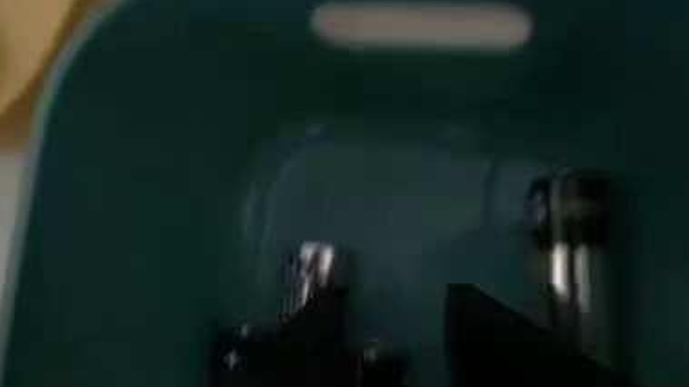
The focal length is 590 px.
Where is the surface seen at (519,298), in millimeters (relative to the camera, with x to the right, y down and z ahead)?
(36, 22, 120)

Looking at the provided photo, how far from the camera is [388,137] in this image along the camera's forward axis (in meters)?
0.128

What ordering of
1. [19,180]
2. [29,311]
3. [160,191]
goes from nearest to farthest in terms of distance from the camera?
[29,311]
[160,191]
[19,180]

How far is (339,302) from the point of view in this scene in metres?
0.098

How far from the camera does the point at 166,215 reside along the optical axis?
0.372 feet

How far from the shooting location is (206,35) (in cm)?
9.7

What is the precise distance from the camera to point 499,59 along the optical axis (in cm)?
9.8

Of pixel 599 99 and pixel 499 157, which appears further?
pixel 499 157

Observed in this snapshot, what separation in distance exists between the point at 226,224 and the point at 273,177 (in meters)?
0.015

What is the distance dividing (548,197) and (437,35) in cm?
4.3

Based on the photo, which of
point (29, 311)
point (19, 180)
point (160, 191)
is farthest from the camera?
point (19, 180)

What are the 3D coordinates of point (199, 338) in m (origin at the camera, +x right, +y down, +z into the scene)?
(-0.031, 0.031, 0.124)

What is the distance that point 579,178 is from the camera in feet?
0.380

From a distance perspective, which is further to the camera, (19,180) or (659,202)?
(19,180)

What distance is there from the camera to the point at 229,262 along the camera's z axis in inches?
5.14

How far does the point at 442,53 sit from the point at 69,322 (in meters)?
0.075

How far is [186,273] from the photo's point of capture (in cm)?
11.9

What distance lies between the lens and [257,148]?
130mm

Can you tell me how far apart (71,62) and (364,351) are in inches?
3.03

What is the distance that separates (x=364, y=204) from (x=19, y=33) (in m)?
0.111

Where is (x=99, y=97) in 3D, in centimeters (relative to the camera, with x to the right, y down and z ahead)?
(-3.9, -1.5, 9.2)
